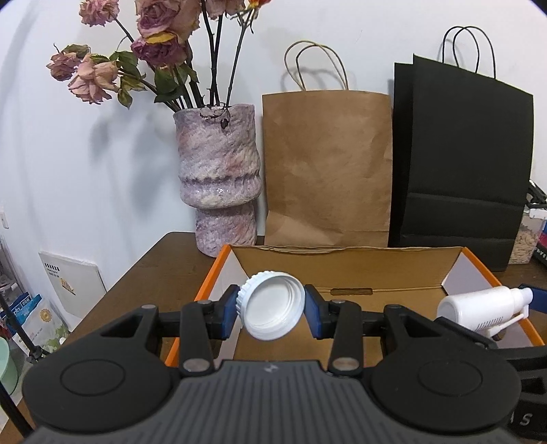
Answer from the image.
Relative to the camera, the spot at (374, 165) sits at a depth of 0.353 metres.
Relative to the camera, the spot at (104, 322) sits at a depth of 0.267 metres.
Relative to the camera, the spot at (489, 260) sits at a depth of 0.325 metres.
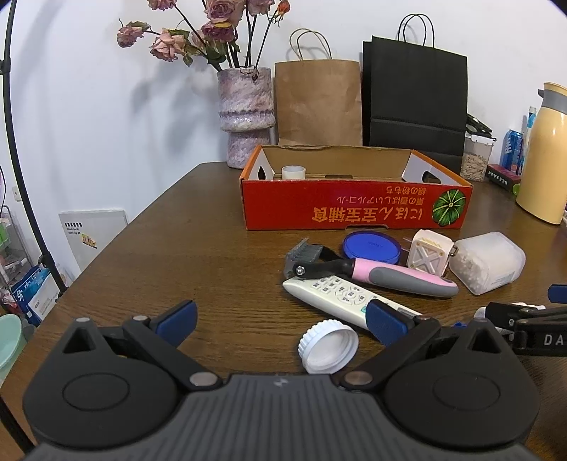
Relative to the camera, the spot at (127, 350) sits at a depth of 0.079 metres.
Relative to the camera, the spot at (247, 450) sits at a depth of 0.037 metres.
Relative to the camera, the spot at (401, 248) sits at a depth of 0.274 metres.
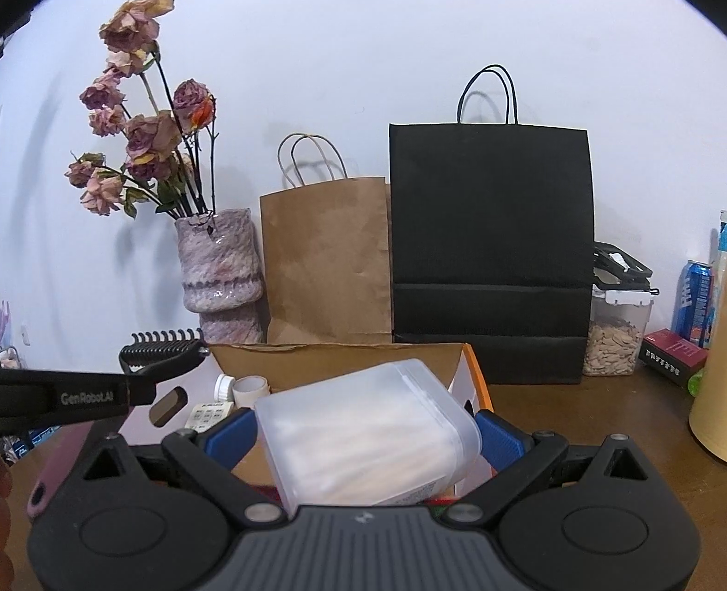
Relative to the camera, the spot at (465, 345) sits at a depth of 0.354 metres.
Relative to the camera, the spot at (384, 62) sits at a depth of 0.450 metres.
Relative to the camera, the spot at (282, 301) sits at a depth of 0.522 metres.
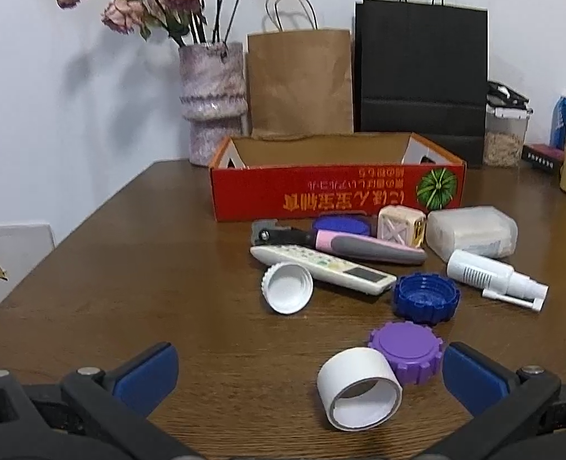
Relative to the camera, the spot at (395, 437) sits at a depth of 0.212 metres.
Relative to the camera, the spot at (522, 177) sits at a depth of 0.703 metres.
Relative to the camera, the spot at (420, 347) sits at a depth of 0.259 metres.
